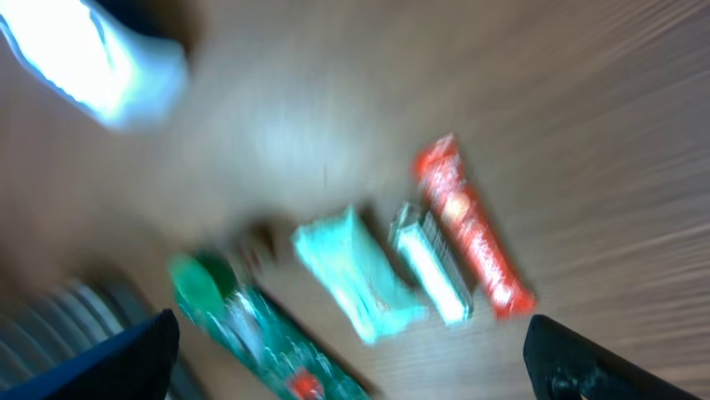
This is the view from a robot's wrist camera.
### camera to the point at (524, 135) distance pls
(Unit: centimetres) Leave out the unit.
25.0

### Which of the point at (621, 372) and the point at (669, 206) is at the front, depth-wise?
point at (621, 372)

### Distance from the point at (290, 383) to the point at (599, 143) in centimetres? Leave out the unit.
43.1

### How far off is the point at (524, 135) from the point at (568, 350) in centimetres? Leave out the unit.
20.5

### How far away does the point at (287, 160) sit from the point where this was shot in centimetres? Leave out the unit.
34.5

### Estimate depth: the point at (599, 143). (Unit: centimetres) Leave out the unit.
23.3

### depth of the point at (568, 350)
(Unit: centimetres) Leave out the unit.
7.6

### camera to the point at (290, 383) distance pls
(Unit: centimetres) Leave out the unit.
46.2

